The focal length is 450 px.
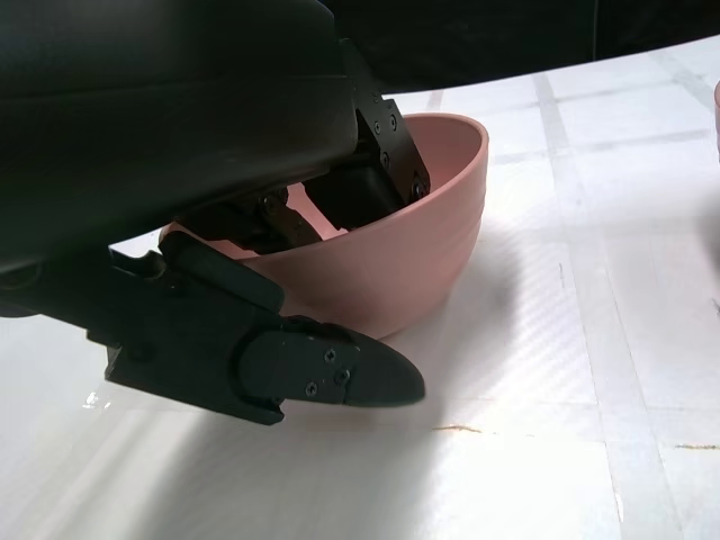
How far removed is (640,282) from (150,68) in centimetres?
16.8

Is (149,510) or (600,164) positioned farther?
(600,164)

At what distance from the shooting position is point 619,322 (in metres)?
0.149

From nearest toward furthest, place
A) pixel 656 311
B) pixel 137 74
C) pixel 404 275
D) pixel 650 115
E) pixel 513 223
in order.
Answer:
1. pixel 137 74
2. pixel 404 275
3. pixel 656 311
4. pixel 513 223
5. pixel 650 115

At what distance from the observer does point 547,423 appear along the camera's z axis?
4.99 inches

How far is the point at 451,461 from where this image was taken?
0.415 feet

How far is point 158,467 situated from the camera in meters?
0.147

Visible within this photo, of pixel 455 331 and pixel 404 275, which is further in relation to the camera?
pixel 455 331

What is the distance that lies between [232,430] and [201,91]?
0.124 meters

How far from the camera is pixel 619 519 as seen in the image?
0.343 ft

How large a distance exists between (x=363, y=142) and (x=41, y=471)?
0.160 m

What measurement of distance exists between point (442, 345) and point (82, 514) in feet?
0.424

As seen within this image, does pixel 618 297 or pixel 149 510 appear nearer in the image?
pixel 149 510

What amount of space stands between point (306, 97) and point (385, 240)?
4.9cm

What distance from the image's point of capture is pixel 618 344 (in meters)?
0.142

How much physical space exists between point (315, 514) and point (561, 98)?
1.119ft

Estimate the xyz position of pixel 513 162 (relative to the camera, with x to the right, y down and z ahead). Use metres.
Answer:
(0.089, -0.065, 0.270)

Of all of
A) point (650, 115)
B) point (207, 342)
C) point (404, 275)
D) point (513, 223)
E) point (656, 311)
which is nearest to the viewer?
point (207, 342)

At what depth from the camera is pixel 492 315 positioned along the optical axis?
0.552 ft

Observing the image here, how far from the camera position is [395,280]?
127mm

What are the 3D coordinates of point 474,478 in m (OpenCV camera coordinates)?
(0.029, 0.057, 0.121)

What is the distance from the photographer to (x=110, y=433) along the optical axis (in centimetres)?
16.5

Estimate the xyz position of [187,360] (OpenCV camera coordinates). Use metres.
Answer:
(-0.034, 0.017, 0.085)
